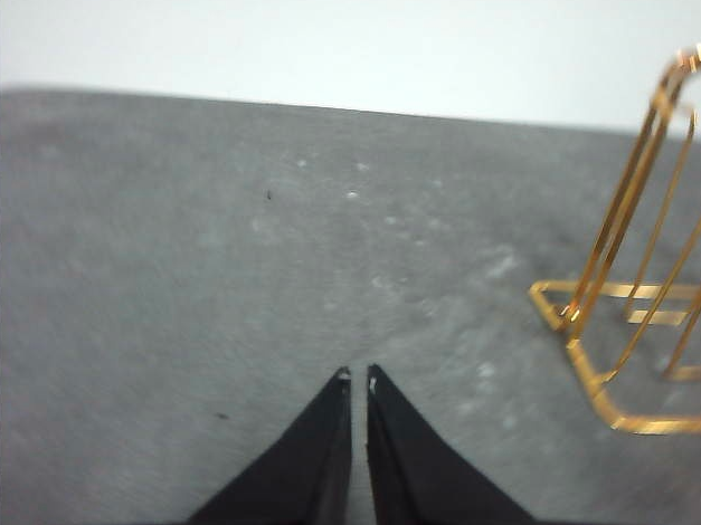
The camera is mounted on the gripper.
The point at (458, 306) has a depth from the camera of 351 mm.
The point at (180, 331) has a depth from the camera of 302 mm.
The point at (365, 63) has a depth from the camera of 667 mm.
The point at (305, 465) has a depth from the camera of 81 mm.
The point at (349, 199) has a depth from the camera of 469 mm.
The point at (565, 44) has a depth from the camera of 670 mm.
